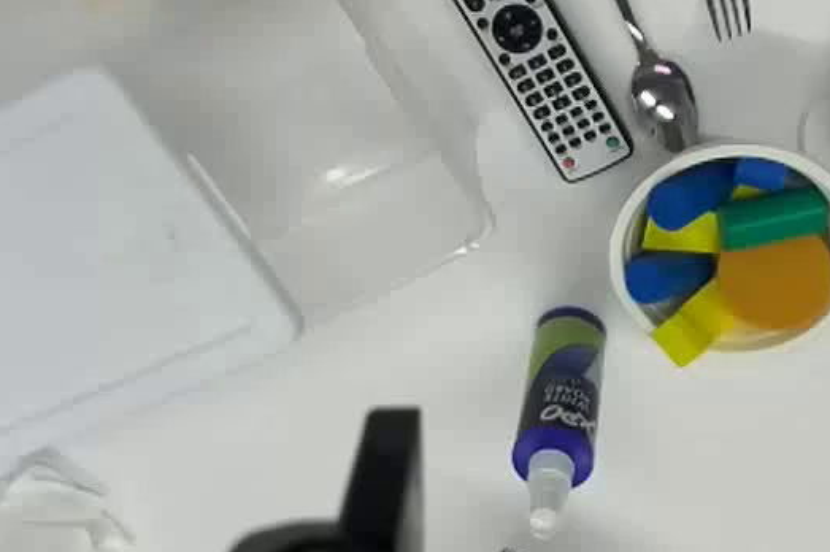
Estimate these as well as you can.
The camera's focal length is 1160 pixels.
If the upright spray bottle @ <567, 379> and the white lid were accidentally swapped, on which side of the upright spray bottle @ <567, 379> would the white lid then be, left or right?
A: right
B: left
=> A: right
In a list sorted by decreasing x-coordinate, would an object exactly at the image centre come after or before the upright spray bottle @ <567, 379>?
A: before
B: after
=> B: after
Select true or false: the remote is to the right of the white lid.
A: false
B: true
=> B: true
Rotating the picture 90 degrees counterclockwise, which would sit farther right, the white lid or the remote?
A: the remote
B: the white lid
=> B: the white lid
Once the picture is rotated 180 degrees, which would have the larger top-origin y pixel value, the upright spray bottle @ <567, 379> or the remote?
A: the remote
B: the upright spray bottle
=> A: the remote
